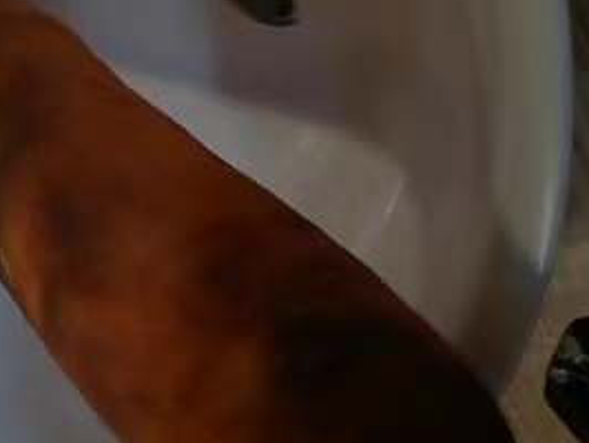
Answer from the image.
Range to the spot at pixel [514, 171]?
Estimated at 0.094 m.
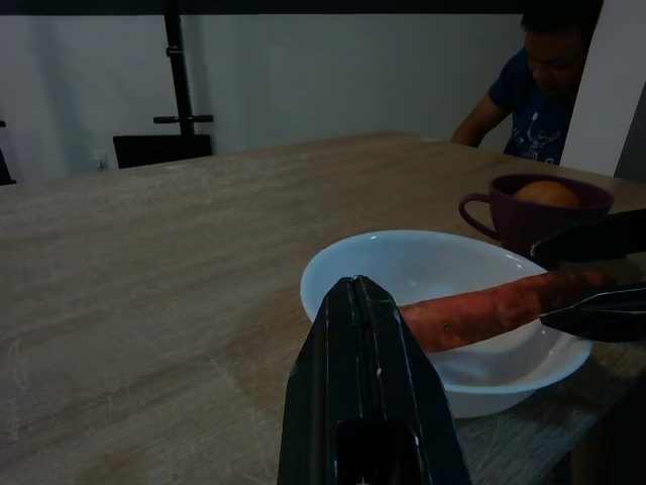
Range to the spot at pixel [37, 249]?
Estimated at 0.383 m.
